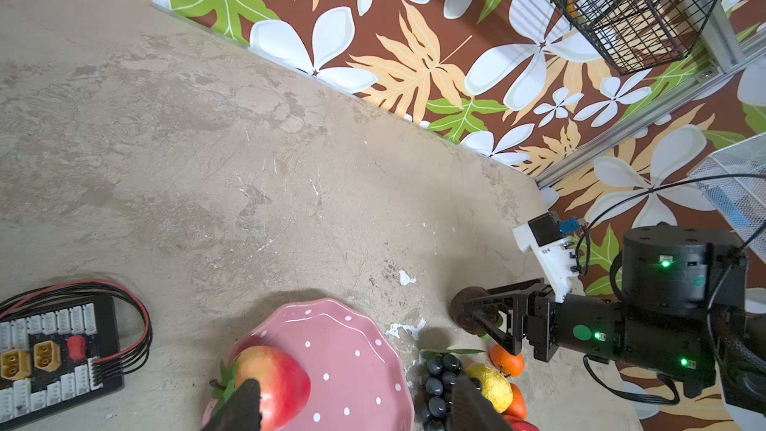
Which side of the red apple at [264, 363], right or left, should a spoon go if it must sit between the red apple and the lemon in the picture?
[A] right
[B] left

A

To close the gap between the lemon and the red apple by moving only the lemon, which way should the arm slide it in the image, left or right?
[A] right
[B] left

B

